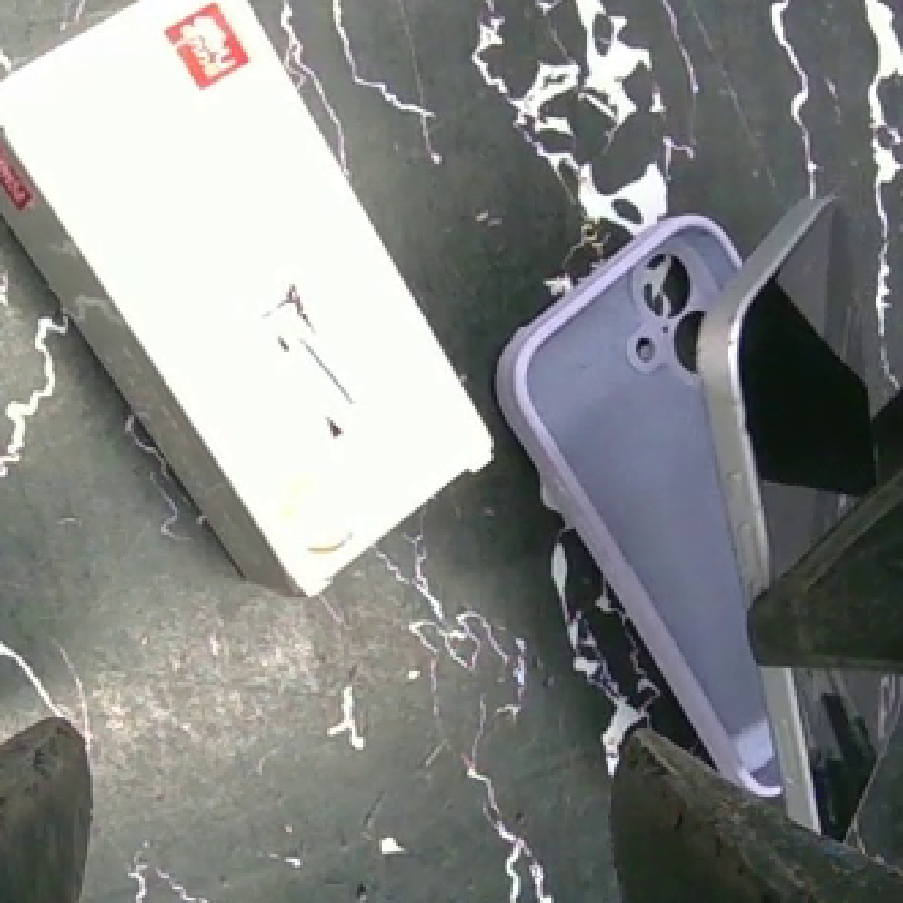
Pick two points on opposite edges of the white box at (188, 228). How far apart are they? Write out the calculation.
Physical span ≈ 10.9 cm
Edge pixels: (79, 32), (366, 547)
Span in the image = √((366 − 79)² + (547 − 32)²) = 590 px
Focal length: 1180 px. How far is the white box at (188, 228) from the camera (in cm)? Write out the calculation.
Distance = focal length × physical span ÷ span in the image = 1180 × 10.9 ÷ 590 = 21.8 cm
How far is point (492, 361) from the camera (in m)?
0.29
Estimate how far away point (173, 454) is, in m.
0.25
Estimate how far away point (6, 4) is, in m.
0.23
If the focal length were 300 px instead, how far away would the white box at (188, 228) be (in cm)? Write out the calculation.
Distance = focal length × physical span ÷ span in the image = 300 × 10.9 ÷ 590 = 5.5 cm
